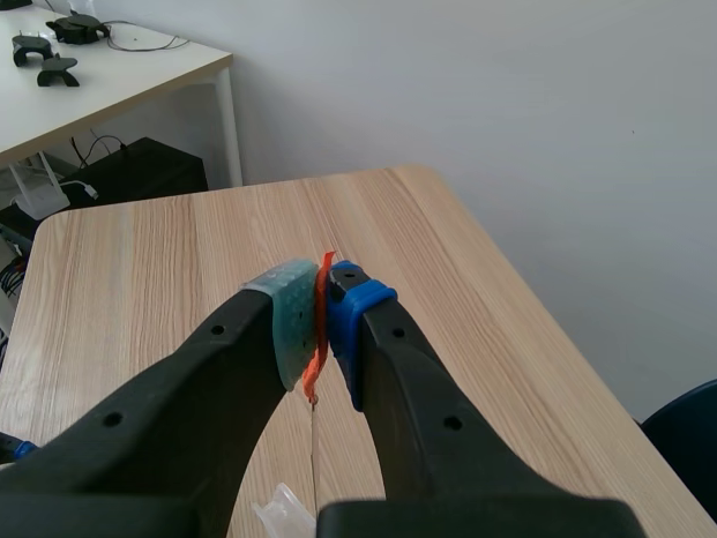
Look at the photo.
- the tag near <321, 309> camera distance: 12.4 cm
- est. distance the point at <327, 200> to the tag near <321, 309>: 57.3 cm
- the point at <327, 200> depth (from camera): 68.4 cm
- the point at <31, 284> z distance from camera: 53.2 cm
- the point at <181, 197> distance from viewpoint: 66.3 cm
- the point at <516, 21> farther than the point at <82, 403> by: 30.6 cm
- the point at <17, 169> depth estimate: 93.8 cm
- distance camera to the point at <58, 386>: 44.4 cm
